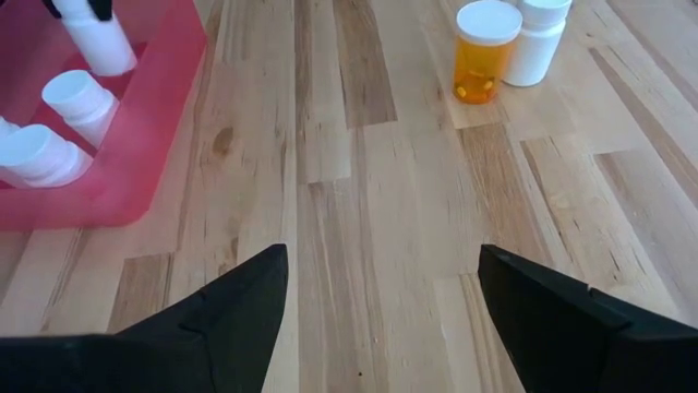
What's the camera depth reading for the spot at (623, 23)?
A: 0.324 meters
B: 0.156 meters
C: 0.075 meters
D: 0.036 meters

A

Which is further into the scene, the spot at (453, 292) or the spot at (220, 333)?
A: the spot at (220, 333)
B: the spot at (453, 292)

B

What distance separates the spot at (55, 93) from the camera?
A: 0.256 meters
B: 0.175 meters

A

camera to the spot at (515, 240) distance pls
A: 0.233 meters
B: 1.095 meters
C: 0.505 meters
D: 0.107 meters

A

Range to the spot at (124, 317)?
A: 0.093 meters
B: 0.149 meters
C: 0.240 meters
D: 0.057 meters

C

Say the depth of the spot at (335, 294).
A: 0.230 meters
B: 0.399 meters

A

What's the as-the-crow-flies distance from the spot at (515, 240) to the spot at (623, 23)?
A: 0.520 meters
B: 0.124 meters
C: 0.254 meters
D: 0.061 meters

C

